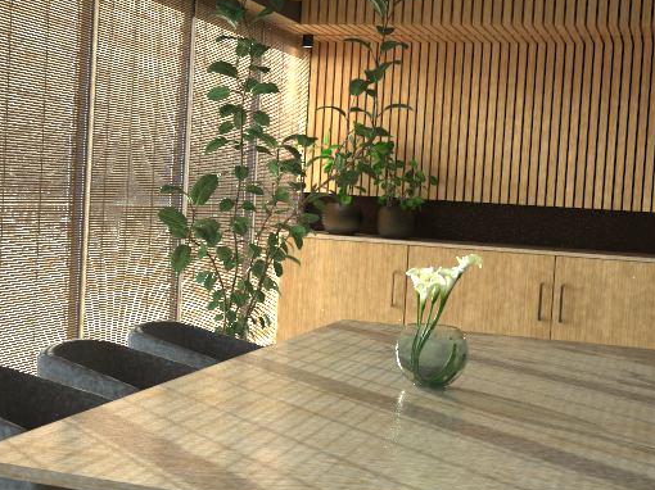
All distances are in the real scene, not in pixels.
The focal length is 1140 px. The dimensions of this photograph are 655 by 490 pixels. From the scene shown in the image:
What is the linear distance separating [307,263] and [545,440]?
21.5ft

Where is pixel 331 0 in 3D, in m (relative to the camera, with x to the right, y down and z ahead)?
(0.03, -2.05, 9.54)

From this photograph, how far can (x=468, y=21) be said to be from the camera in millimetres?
9237

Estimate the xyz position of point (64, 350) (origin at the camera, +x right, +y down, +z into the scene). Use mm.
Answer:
(-1180, 477, 5049)

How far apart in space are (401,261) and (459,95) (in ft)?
5.39

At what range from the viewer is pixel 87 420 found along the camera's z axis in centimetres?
359

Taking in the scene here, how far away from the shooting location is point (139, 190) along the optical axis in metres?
7.42

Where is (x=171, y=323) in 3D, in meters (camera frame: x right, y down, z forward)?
(-0.85, 0.43, 6.15)

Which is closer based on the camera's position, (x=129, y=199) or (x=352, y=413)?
(x=352, y=413)

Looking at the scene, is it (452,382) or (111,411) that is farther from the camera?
(452,382)

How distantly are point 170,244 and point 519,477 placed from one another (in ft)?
16.5

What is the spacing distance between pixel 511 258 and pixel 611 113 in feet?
5.17

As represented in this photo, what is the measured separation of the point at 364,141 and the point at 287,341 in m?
5.44

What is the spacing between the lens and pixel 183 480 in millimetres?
2960

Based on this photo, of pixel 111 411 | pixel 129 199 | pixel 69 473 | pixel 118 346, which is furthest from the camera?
pixel 129 199

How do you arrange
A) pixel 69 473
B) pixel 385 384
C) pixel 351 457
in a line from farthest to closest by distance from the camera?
pixel 385 384 → pixel 351 457 → pixel 69 473

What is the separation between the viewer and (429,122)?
34.5 ft

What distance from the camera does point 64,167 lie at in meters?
6.45

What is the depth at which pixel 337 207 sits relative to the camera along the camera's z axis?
10.3 meters

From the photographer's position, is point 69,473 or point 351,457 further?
point 351,457

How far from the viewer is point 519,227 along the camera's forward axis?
10513 millimetres

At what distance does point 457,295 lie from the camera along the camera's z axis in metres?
9.87

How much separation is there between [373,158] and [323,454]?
7449 mm
